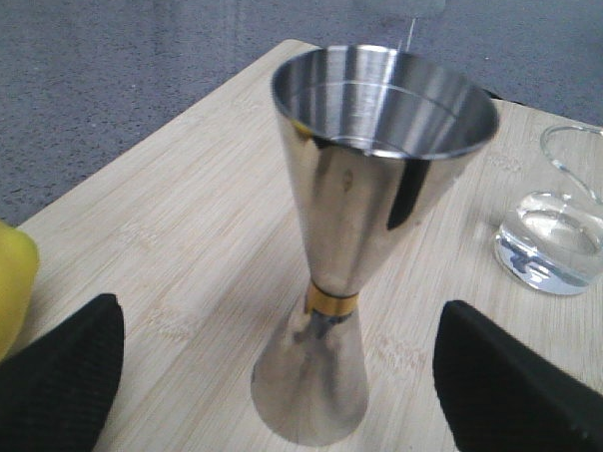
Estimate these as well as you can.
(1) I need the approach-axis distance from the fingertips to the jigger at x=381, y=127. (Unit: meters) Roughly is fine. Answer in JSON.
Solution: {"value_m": 0.02}
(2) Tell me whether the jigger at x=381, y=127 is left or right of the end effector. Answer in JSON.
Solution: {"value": "right"}
